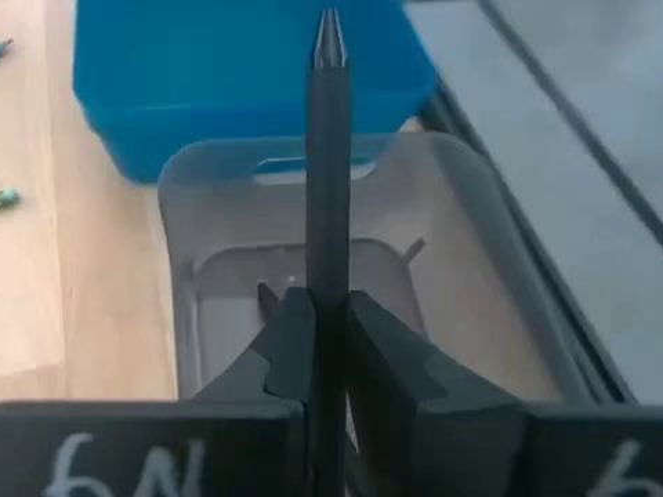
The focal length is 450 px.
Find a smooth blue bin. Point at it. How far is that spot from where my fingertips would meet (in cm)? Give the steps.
Where the fingertips would meet: at (322, 320), depth: about 10.9 cm
Smooth blue bin: at (191, 64), depth: about 31.4 cm
Forward = object depth - fingertip depth = 31.4 - 10.9 = 20.5 cm
Right of the fingertips: about -7.2 cm
Down from the fingertips: about -14.6 cm
Straight-line distance = sqrt(forward^2 + right^2 + down^2) = sqrt(20.5^2 + (-7.2)^2 + (-14.6)^2) = 26.2 cm
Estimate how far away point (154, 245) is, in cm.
24.3
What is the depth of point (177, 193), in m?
0.18
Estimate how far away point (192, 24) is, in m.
0.33
